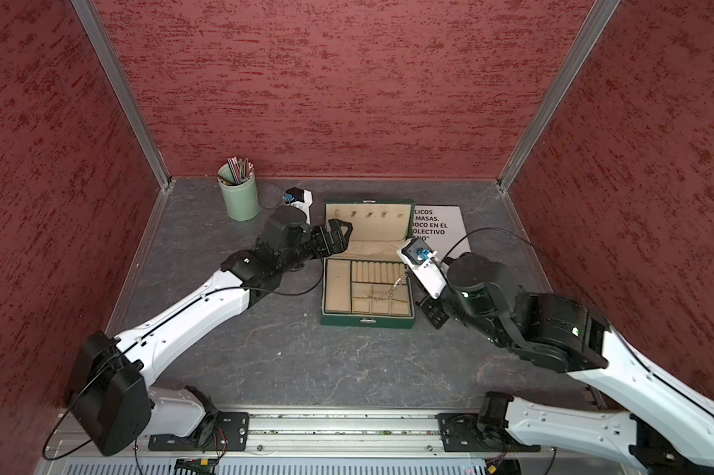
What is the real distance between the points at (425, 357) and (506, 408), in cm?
22.8
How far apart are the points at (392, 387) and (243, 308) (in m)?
0.47
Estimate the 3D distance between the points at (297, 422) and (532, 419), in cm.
45.5
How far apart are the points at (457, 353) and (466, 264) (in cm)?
51.7
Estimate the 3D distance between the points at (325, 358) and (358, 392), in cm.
10.6
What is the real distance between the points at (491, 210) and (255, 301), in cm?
90.3
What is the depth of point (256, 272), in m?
0.56
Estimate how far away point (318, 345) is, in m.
0.87
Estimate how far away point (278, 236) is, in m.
0.57
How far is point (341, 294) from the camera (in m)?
0.90
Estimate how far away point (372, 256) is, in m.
0.97
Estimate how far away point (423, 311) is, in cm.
53.9
